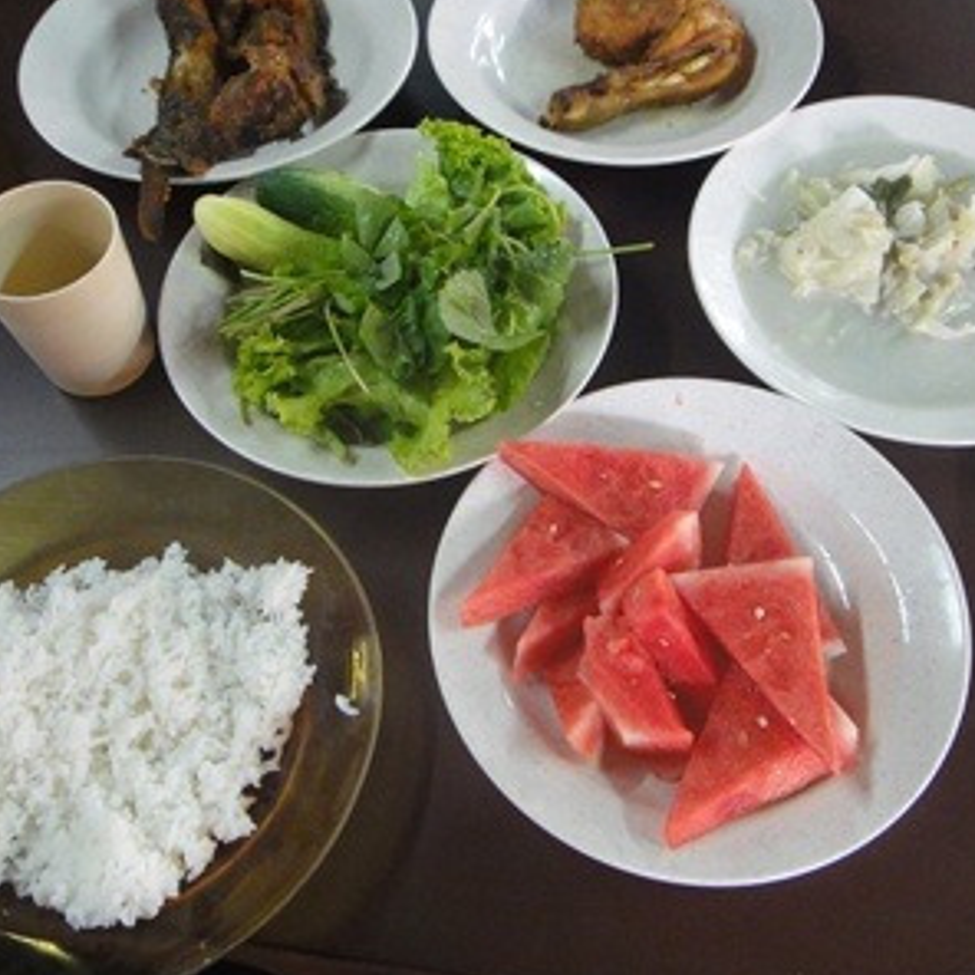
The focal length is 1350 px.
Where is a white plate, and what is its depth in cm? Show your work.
Pixel: (851, 571)
Edges: (449, 703), (963, 591)
Size in the image = sqrt((963 - 449)^2 + (703 - 591)^2) = 526 px
Actual size: about 20.8 cm
Distance from the camera = focal length * actual size / size in the image = 1350 * 20.8 / 526 = 53.4 cm
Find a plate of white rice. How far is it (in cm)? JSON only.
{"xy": [90, 736], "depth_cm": 52.1}
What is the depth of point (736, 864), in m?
0.486
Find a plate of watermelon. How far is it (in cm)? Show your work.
Pixel: (699, 630)
Edges: (449, 531), (956, 729)
Size in the image = sqrt((956 - 449)^2 + (729 - 531)^2) = 544 px
Actual size: about 21.4 cm
Distance from the camera = focal length * actual size / size in the image = 1350 * 21.4 / 544 = 53.1 cm
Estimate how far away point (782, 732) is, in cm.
49.9
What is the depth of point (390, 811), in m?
0.531
